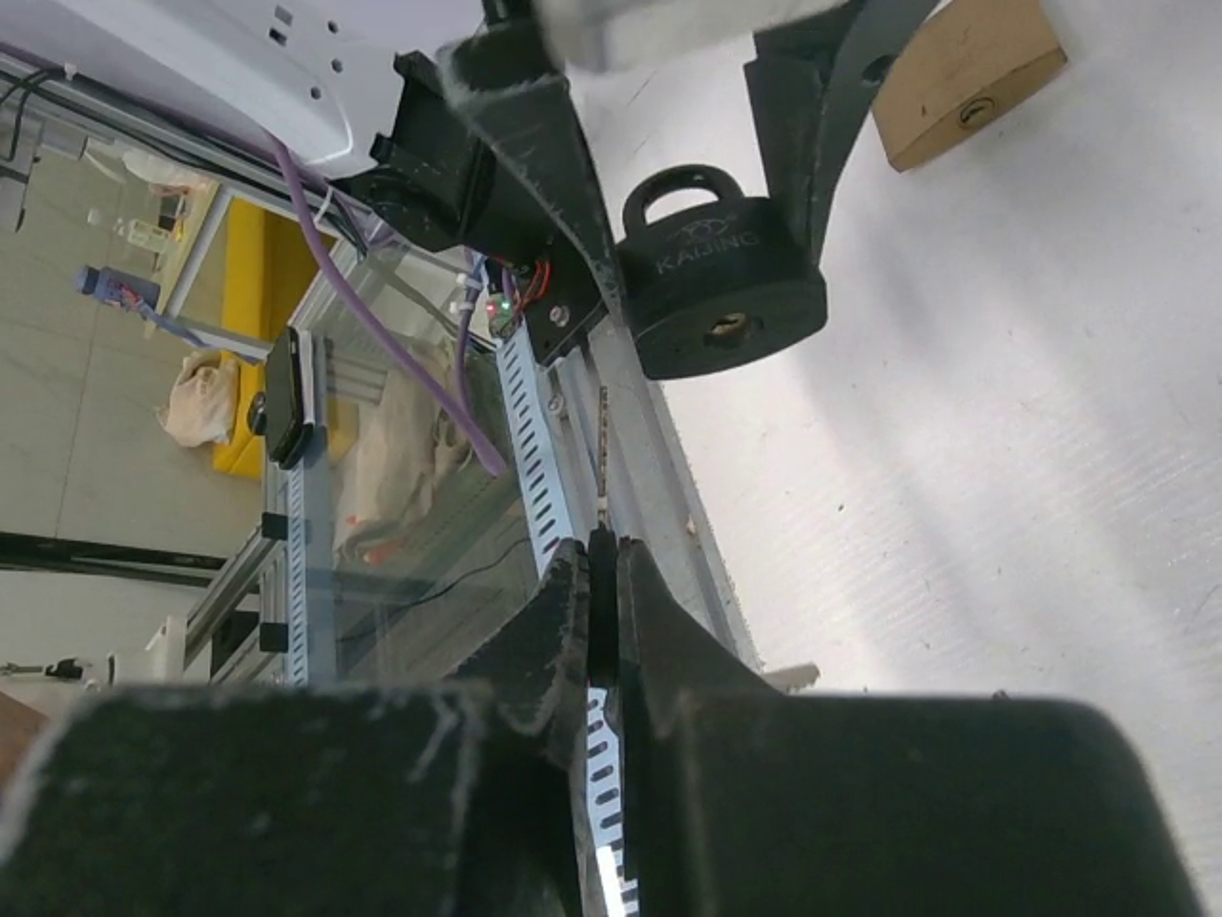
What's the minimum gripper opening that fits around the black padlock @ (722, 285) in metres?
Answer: The black padlock @ (722, 285) measures 0.051 meters across.
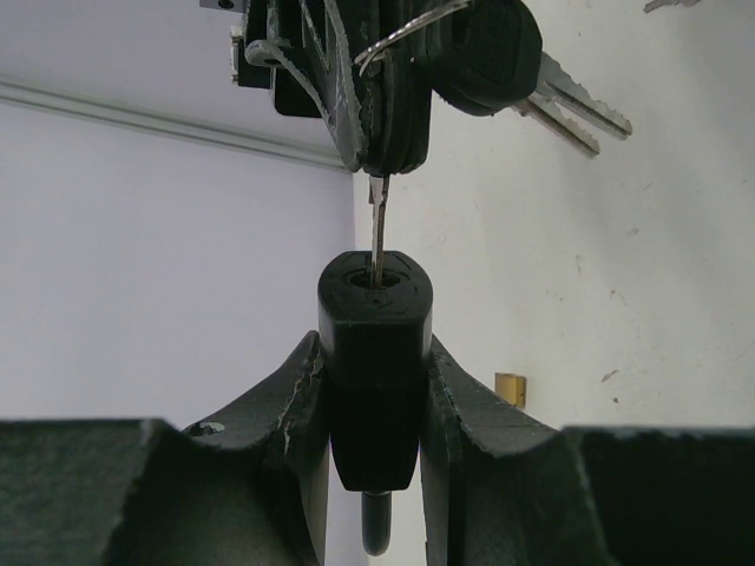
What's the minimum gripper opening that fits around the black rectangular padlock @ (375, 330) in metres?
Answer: The black rectangular padlock @ (375, 330) measures 0.024 meters across.
